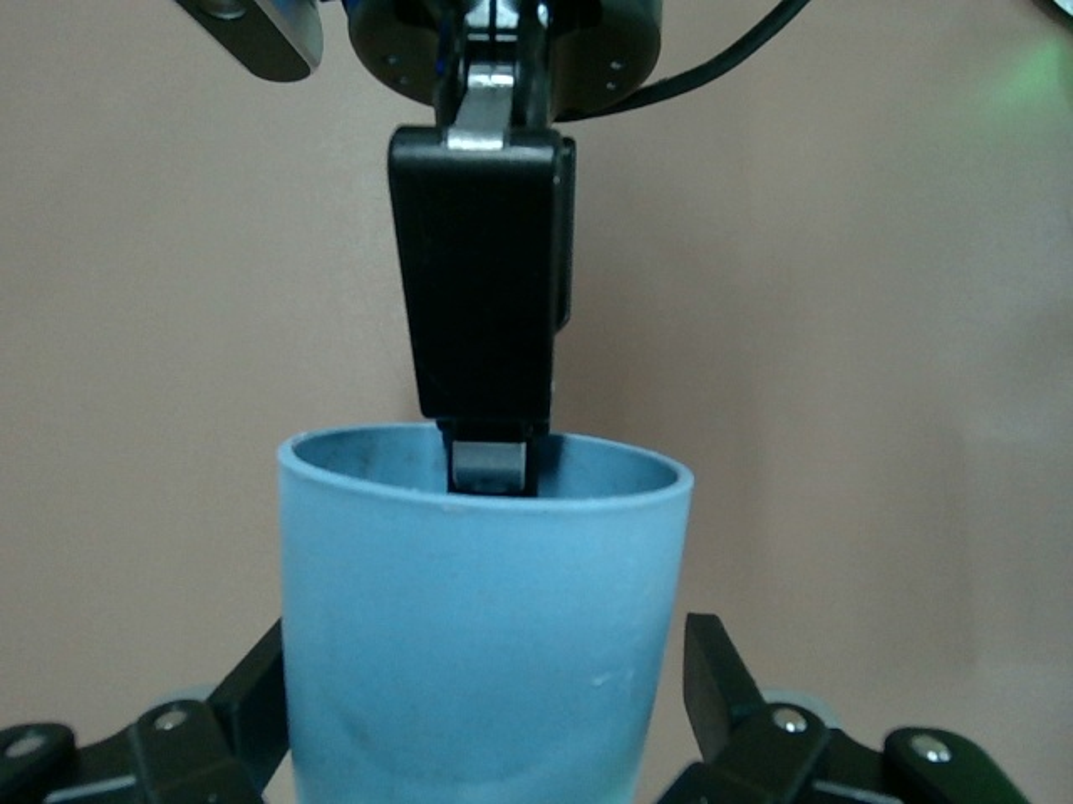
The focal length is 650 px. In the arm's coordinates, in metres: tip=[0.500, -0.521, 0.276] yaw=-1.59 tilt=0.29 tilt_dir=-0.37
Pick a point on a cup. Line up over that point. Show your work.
Cup: at (475, 640)
Going straight down, the gripper lands at: (500, 654)
Gap right in the image ≈ -0.007 m
Gap up in the image ≈ 0.013 m
Image right, in the arm's axes = (cos(yaw), sin(yaw)) = (cos(-1.59), sin(-1.59)) = (-0.019, -1.000)
Image up, in the arm's axes = (-sin(yaw), cos(yaw)) = (1.000, -0.019)
Move = gap right * image right + gap up * image up = -0.007 * (-0.019, -1.000) + 0.013 * (1.000, -0.019) = (0.013, 0.007) m
New position = tip + move = (0.500, -0.521) + (0.013, 0.007) = (0.513, -0.514) m
Length of the move = sqrt(0.013^2 + 0.007^2) = 0.015 m
Lined up to begin with (within 0.02 m)? 0.015 < 0.02, so yes
